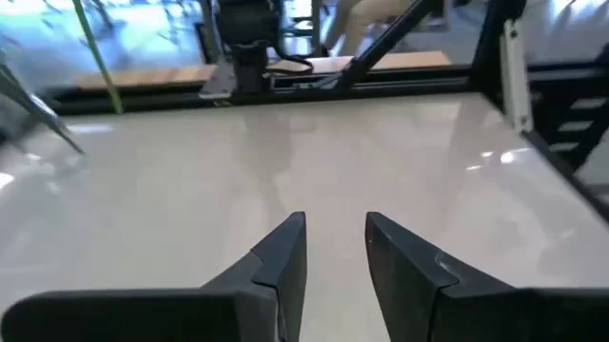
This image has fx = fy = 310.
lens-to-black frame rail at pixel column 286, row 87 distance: 0.49 metres
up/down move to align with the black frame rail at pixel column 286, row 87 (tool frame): up: 0.02 metres
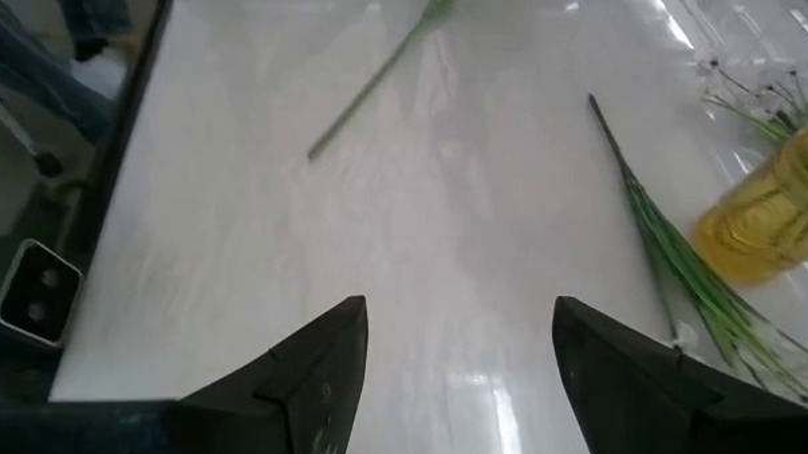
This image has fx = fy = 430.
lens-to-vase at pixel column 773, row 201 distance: 0.25 metres
